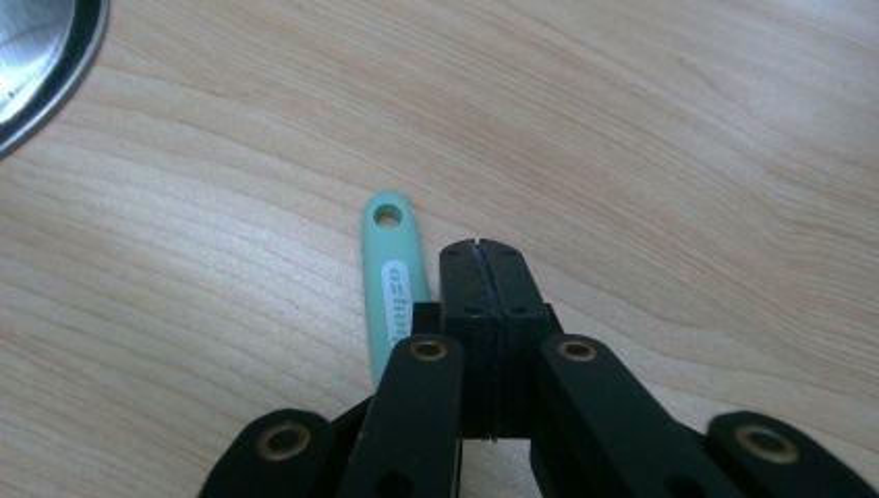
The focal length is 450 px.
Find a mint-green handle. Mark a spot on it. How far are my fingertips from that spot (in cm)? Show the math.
Where the fingertips would meet: at (474, 275), depth ≈ 11.2 cm
Mint-green handle: at (394, 285), depth ≈ 12.1 cm
Ahead = object depth − fingertip depth = 12.1 − 11.2 = 0.9 cm
Right of the fingertips ≈ -2.0 cm
Down from the fingertips ≈ 0.3 cm
Distance = √(ahead² + right² + down²) = √(0.9² + (-2.0)² + 0.3²) = 2.2 cm
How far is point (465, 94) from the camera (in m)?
0.154
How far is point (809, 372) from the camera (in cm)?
12.8
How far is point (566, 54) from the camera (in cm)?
16.4
